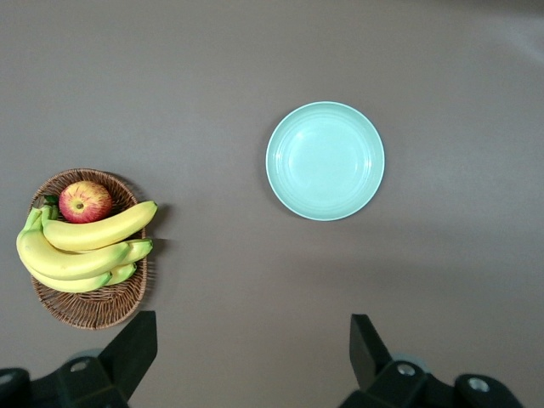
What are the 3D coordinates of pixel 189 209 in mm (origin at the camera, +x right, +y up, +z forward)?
(-150, -3, 584)

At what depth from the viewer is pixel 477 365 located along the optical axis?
0.596m

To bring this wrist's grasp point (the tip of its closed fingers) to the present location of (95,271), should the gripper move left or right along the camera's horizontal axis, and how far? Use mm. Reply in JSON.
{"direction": "left", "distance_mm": 262}

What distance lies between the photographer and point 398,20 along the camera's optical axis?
0.559 meters

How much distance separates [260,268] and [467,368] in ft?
1.379

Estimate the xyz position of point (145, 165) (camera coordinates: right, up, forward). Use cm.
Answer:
(-22.7, 7.5, 58.0)

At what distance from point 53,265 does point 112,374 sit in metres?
0.466

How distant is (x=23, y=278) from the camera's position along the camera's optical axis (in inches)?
23.52

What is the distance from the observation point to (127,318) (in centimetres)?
59.9

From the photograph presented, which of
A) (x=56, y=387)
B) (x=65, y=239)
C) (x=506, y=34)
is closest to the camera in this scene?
(x=56, y=387)

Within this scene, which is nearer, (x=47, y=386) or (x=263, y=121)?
(x=47, y=386)

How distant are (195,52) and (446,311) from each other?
639 mm

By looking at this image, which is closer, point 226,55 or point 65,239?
point 65,239

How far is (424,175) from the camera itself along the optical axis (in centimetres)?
57.4

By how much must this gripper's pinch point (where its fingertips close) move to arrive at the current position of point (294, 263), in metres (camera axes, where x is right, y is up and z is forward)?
(0.046, -0.038, 0.424)

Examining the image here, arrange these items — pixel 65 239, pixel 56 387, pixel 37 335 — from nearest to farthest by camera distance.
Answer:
pixel 56 387 → pixel 65 239 → pixel 37 335

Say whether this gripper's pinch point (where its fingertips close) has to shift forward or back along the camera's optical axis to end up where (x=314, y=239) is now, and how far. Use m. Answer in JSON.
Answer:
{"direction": "forward", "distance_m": 0.420}

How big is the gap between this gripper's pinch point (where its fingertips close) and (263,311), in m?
0.449

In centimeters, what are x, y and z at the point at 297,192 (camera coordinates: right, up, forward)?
(4.0, 2.6, 57.2)

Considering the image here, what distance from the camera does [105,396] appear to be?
0.274 ft

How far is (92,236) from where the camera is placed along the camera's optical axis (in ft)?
1.645

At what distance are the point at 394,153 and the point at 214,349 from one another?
479mm

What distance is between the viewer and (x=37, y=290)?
0.567 meters

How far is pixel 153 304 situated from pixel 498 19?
782 mm

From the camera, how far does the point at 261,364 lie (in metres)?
0.603

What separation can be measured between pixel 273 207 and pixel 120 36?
0.398 metres
